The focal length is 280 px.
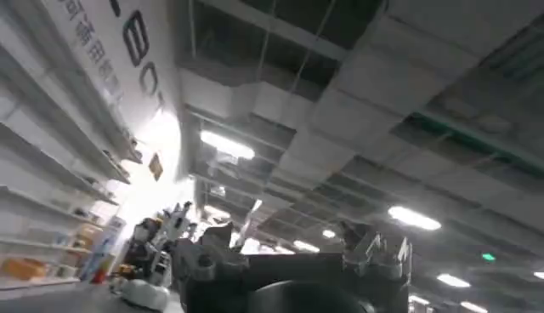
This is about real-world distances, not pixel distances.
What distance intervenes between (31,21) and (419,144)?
4.611m

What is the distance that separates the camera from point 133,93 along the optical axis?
358.7 centimetres

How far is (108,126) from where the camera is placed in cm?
296.5

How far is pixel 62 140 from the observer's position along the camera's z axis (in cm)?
264.6

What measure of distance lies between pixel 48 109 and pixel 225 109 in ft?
10.240

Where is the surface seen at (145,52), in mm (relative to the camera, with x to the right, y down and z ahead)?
(-1609, -1359, 3469)

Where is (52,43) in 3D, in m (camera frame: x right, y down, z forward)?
(-1.469, -0.776, 1.832)

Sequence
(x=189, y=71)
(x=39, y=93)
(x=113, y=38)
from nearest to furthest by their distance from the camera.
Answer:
(x=39, y=93), (x=113, y=38), (x=189, y=71)

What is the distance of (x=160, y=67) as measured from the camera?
402.3 centimetres

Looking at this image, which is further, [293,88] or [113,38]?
[293,88]

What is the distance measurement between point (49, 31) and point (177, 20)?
248.8 cm

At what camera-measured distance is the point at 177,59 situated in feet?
14.556

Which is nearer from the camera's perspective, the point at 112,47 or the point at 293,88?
the point at 112,47

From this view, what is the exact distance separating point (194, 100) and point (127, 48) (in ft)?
7.200

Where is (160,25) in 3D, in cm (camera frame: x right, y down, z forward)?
(-145.3, -171.3, 352.2)

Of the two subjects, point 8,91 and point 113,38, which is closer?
point 8,91

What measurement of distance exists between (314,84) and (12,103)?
3.793 meters

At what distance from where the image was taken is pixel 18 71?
1668mm

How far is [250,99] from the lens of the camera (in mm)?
5093

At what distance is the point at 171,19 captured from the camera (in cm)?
374.6

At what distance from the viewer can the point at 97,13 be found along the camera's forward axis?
95.82 inches

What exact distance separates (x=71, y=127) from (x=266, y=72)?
9.902 ft

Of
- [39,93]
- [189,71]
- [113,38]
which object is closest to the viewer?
[39,93]
